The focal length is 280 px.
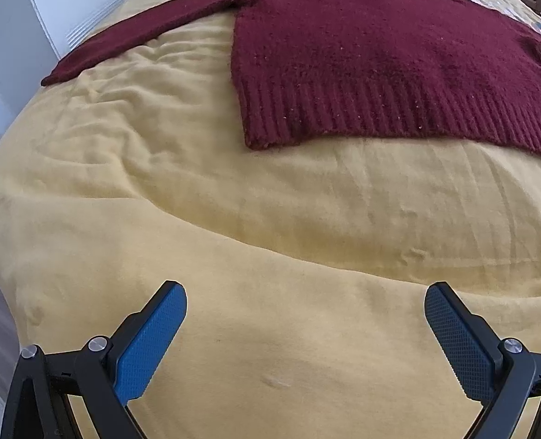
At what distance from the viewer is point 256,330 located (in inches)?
6.66

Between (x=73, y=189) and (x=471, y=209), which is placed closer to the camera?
(x=471, y=209)

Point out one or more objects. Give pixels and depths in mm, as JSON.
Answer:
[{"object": "rumpled yellow duvet", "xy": [325, 250], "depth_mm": 192}, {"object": "dark red knitted sweater", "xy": [394, 61], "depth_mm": 249}]

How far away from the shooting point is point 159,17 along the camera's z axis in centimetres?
36.6

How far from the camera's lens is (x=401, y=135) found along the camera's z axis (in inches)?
8.54

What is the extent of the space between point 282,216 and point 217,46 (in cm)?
24.2

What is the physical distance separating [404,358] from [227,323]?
0.379 ft

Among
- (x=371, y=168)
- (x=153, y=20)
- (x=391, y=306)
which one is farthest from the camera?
(x=153, y=20)

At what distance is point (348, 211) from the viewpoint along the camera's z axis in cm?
19.9

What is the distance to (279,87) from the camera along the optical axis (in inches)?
9.66

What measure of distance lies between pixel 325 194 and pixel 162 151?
15.3 centimetres

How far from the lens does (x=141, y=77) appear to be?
300 millimetres

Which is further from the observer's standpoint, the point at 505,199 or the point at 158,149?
the point at 158,149

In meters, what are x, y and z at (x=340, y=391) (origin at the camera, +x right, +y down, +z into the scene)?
(0.039, 0.106, 0.147)

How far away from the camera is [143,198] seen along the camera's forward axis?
22.0cm

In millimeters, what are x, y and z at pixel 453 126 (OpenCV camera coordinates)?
(166, -83, 208)

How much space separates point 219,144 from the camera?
0.779 ft

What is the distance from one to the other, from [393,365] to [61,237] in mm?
275
